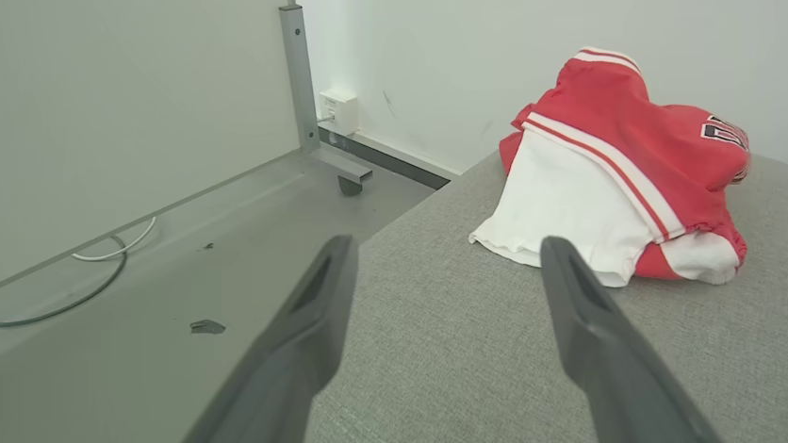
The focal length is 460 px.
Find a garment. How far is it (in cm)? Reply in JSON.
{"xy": [621, 180], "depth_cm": 31.6}
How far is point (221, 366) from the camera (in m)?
0.636
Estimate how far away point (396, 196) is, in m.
1.030
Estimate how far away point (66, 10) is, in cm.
60.0
